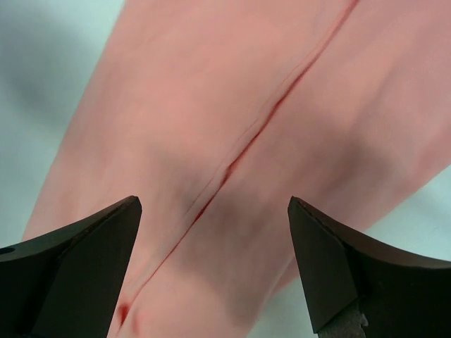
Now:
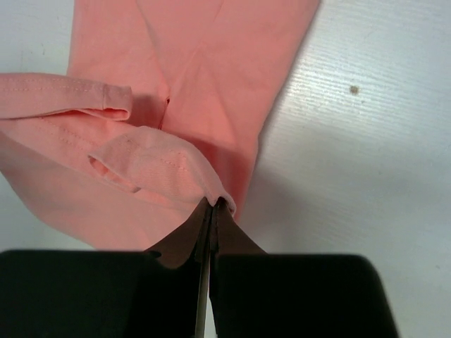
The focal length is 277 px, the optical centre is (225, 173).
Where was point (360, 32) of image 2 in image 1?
out of view
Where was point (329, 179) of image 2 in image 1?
out of view
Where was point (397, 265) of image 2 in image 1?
out of view
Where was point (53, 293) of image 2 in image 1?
on the gripper
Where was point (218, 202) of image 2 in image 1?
on the gripper
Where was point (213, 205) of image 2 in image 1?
on the gripper
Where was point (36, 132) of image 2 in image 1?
out of view
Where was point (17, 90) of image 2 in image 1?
out of view
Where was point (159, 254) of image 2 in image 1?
on the gripper
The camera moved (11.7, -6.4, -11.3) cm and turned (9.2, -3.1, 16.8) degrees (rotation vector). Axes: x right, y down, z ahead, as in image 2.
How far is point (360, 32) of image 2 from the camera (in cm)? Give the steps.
In image 1: out of view, so can't triangulate
Depth ≈ 19.8 cm
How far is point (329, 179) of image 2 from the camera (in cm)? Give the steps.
In image 1: out of view, so can't triangulate
Depth ≈ 22.2 cm
